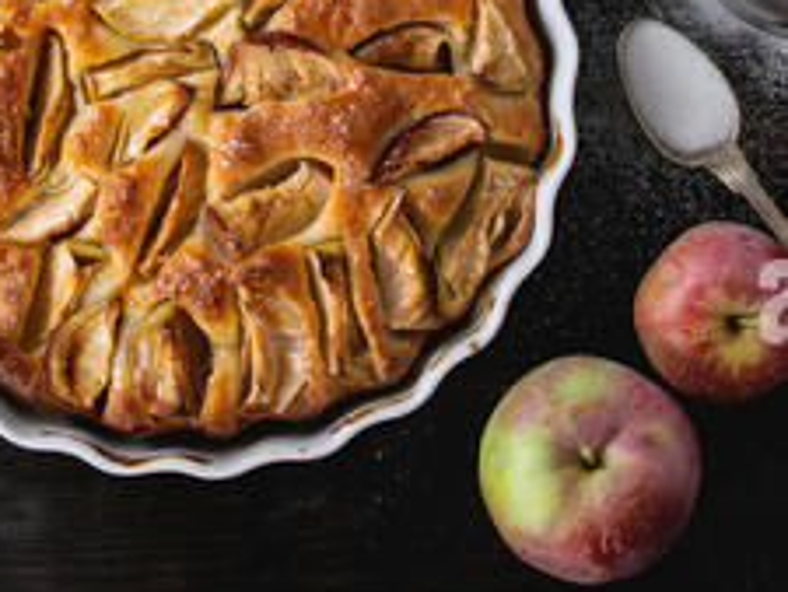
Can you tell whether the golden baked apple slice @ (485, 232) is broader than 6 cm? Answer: no
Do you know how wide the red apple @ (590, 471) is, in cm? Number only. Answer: 7.4
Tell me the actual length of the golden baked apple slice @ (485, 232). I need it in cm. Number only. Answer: 5.8
